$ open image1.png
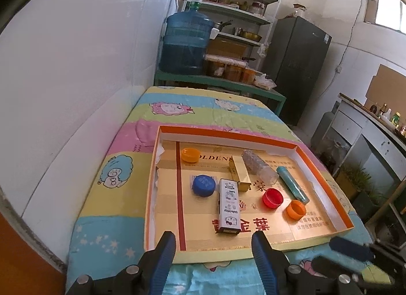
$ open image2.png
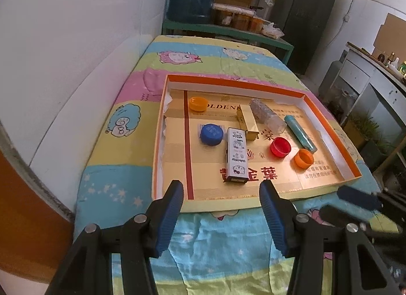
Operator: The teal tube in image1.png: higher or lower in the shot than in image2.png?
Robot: lower
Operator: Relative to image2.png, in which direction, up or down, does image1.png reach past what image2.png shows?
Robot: up
